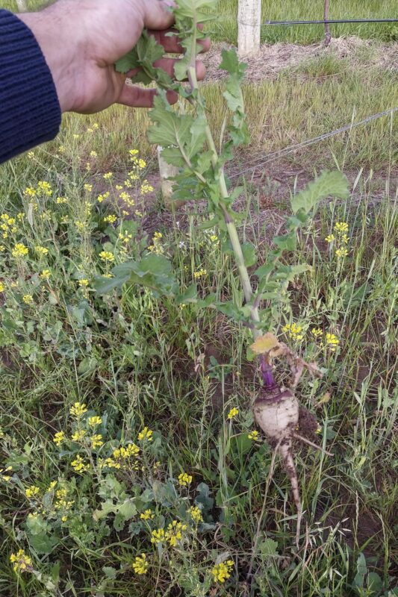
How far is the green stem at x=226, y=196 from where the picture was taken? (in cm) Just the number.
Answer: 64.0
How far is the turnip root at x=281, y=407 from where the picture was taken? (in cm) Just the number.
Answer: 67.4
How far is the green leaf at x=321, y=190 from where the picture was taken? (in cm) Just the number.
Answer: 66.1
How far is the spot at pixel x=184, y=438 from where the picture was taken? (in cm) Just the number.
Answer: 78.7
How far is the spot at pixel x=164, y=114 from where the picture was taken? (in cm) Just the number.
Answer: 59.8
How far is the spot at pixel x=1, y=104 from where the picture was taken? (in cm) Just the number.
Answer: 66.4
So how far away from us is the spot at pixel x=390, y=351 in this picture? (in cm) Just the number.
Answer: 84.3
